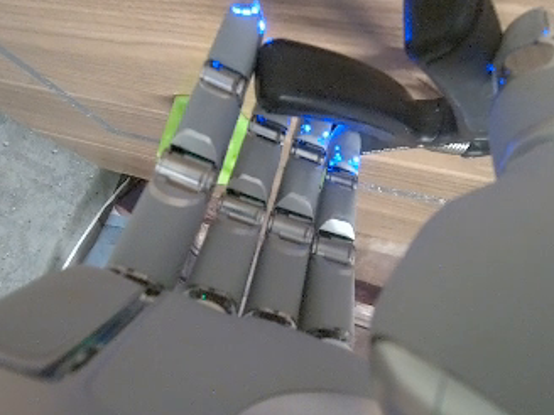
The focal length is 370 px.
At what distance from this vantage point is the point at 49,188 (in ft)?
2.364

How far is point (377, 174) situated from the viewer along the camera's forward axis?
1.204ft

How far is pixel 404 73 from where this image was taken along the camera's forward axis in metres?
0.210

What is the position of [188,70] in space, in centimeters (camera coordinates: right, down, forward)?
(-6.4, -9.3, 28.7)

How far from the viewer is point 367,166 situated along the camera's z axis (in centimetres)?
35.4

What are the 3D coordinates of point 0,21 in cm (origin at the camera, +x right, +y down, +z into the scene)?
(-21.0, -13.1, 31.2)

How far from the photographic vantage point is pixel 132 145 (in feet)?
1.811

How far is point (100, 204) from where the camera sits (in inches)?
31.02

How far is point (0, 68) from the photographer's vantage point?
1.362ft

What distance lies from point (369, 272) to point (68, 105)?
1.553ft

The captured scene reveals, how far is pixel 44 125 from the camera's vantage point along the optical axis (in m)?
0.605

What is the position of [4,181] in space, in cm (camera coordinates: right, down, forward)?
(-43.5, -3.6, 64.0)

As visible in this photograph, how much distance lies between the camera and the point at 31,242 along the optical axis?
70.5 centimetres

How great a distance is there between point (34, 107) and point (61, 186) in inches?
9.99
